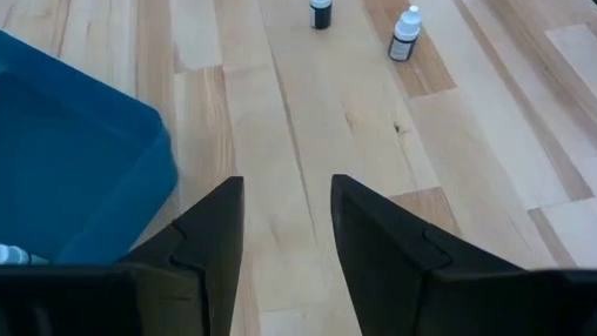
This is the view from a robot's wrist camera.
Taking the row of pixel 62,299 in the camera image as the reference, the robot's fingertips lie above it.
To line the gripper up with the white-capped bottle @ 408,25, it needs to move 103 mm right.
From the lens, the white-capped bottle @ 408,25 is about 282 mm away.
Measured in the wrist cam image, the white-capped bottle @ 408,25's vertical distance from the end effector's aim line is 31 mm up.
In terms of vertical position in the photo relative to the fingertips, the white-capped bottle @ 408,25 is further up.
